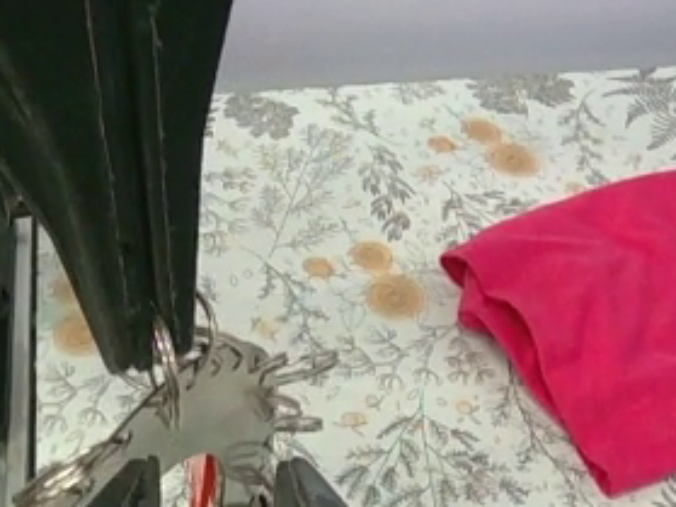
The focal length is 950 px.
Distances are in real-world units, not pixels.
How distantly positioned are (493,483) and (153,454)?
395 millimetres

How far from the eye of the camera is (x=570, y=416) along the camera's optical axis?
54.9 centimetres

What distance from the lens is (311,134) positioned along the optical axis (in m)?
0.753

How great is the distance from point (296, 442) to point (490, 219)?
9.58 inches

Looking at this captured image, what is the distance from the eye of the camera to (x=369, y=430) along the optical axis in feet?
1.798

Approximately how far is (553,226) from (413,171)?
11.8cm

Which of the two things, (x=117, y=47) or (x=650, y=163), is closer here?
(x=117, y=47)

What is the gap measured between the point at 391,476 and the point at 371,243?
0.629 feet

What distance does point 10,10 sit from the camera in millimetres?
121

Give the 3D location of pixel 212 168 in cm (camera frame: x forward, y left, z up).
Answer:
(71.3, 9.5, 6.2)

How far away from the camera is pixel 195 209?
0.151m

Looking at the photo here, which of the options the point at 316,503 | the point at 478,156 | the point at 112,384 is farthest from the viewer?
the point at 478,156

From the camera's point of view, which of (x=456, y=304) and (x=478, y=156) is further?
(x=478, y=156)

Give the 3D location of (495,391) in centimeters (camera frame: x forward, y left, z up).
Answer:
(58.0, -9.3, -8.4)

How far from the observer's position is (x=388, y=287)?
636mm

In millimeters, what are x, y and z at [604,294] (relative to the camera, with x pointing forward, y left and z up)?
(608, -163, -27)

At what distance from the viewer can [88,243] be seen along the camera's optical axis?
146 millimetres

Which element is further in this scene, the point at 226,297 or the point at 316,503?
the point at 226,297

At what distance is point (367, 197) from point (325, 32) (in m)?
0.216

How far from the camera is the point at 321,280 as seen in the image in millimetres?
636

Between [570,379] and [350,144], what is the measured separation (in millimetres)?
275

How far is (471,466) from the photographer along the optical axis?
1.760ft

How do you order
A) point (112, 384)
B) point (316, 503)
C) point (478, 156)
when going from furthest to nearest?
1. point (478, 156)
2. point (112, 384)
3. point (316, 503)
